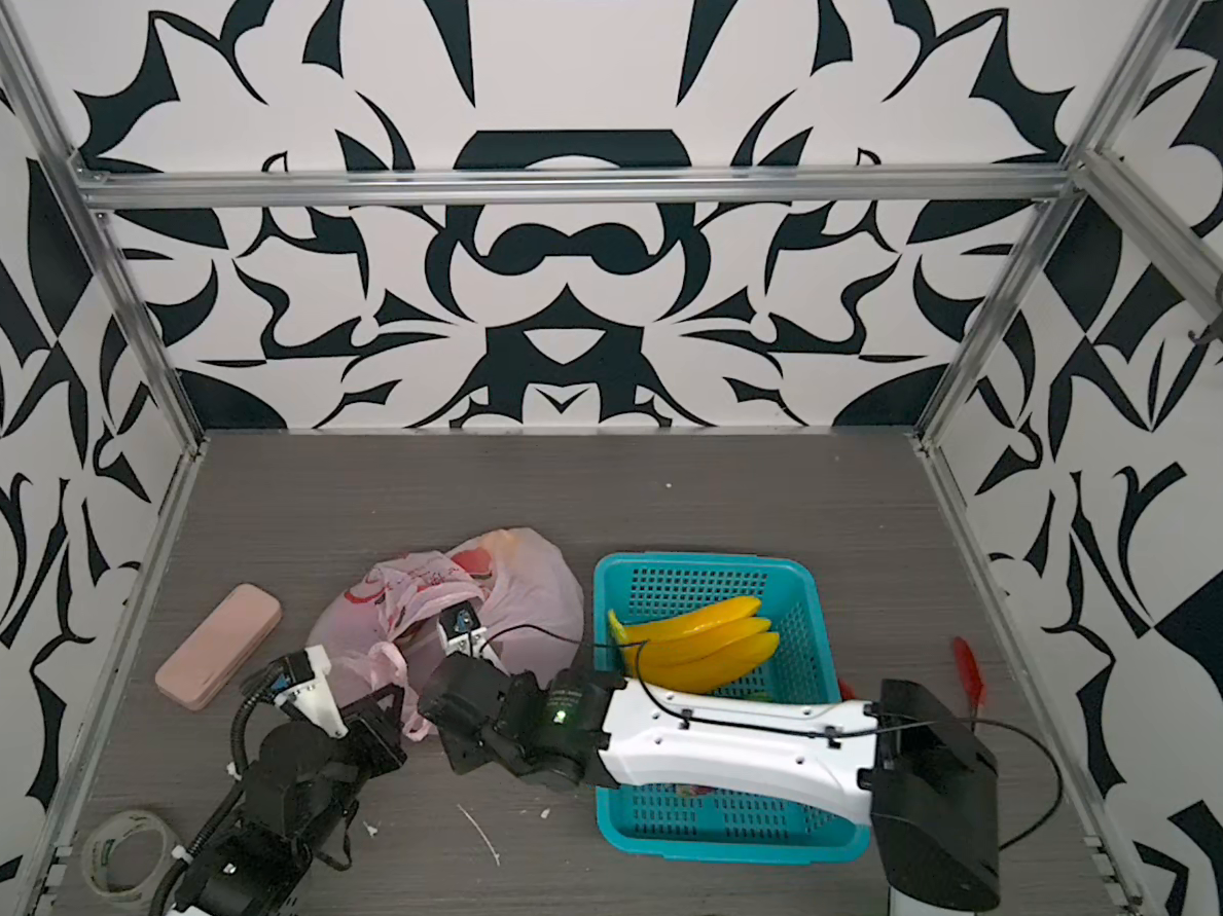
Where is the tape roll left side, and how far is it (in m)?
(111, 827), 0.814 m
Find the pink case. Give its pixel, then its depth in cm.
(199, 668), 94.4 cm
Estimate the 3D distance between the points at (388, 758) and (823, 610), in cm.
52.2
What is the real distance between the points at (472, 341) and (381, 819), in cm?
66.6
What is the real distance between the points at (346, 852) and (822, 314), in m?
0.952
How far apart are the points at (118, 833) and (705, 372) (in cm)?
98.4
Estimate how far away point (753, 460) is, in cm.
122.9
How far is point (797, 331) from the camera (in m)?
1.160
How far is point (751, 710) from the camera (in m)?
0.522
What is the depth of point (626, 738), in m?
0.537
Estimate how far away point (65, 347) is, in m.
0.962
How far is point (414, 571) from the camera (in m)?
0.967
